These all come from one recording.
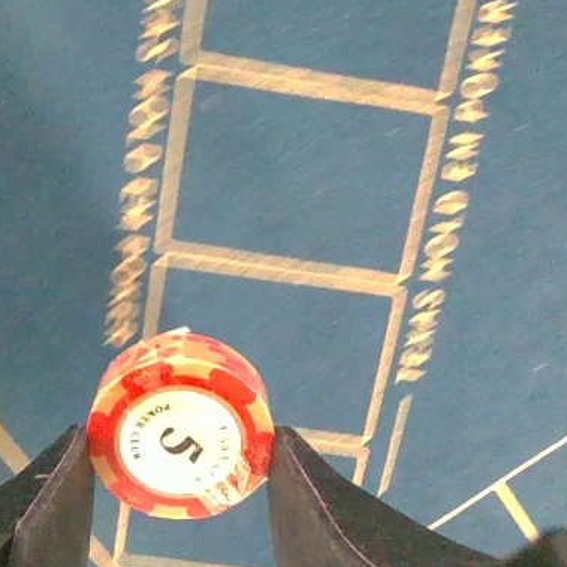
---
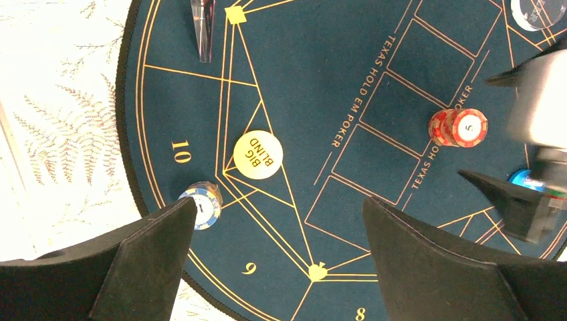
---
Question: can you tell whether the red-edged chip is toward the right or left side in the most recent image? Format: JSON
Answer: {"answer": "right"}

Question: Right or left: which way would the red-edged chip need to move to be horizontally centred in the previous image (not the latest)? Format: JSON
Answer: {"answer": "right"}

